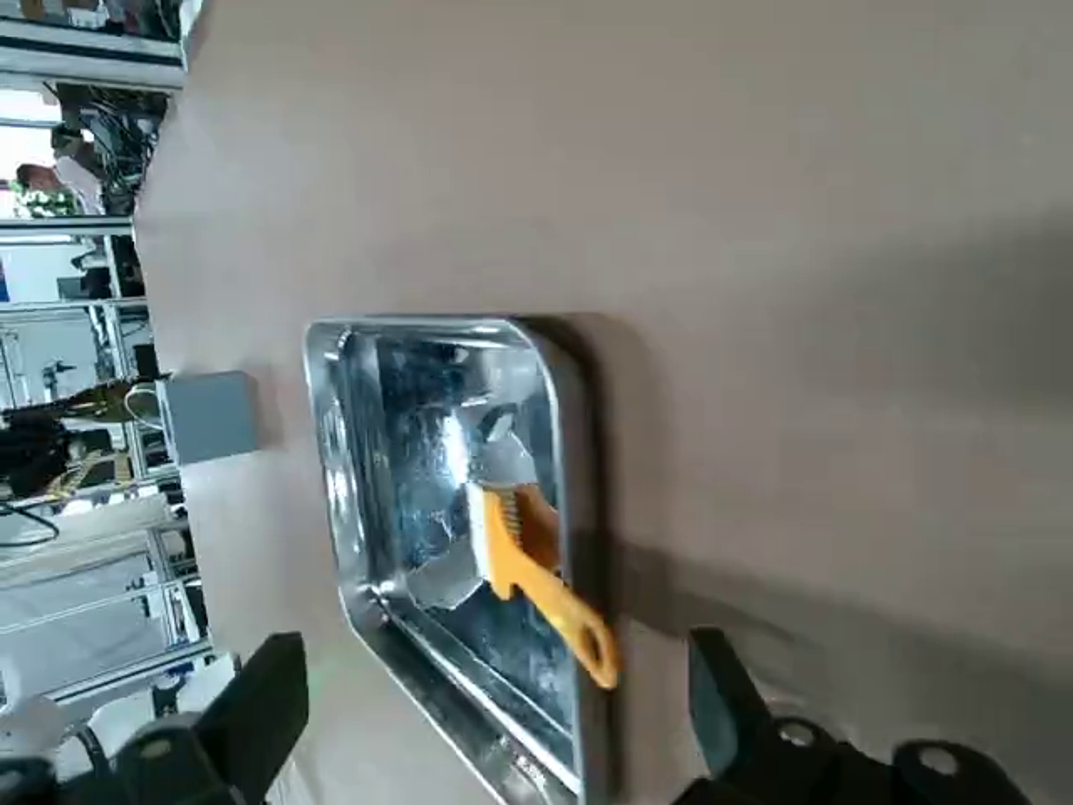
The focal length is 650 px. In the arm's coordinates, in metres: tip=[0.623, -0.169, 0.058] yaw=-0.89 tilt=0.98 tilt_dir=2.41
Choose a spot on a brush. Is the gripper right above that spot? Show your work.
Brush: pixel (537, 579)
Going straight down, the gripper lands at: (683, 561)
Error right in the picture ~ -0.045 m
Error up in the picture ~ -0.019 m
Picture right, in the arm's axes = (cos(yaw), sin(yaw)) = (cos(-0.89), sin(-0.89)) = (0.629, -0.777)
Picture up, in the arm's axes = (-sin(yaw), cos(yaw)) = (0.777, 0.629)
Move = error right * picture right + error up * picture up = -0.045 * (0.629, -0.777) + (-0.019) * (0.777, 0.629) = (-0.043, 0.023) m
Target = tip + move = (0.623, -0.169) + (-0.043, 0.023) = (0.580, -0.146) m
Distance to move = sqrt((-0.043)**2 + 0.023**2) = 0.049 m
Lined up (within 0.02 m)? 0.049 >= 0.02, so no
